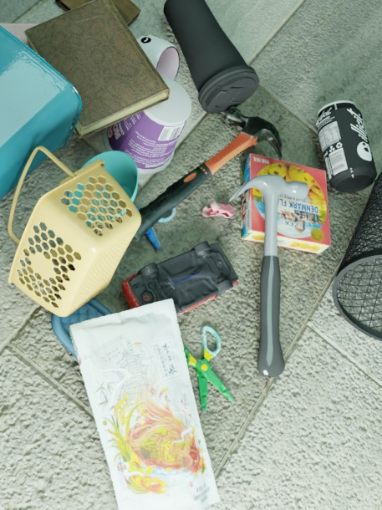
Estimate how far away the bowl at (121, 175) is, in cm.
113.2
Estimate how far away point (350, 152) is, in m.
1.290
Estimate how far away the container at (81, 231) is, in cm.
100.3
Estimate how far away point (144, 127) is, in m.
1.126
